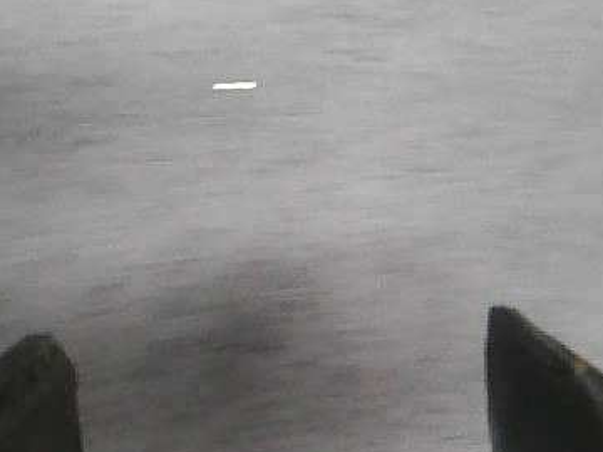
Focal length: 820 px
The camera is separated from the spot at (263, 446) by 7.4 in.
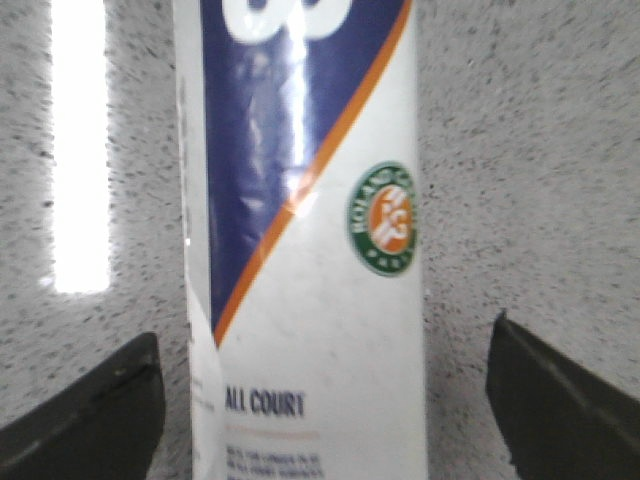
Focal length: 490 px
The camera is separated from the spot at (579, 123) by 8.7 in.
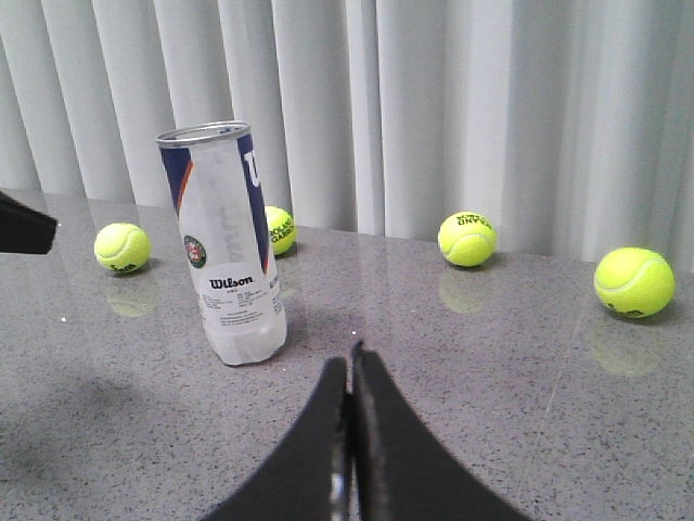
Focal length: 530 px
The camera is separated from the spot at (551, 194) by 27.0 in.
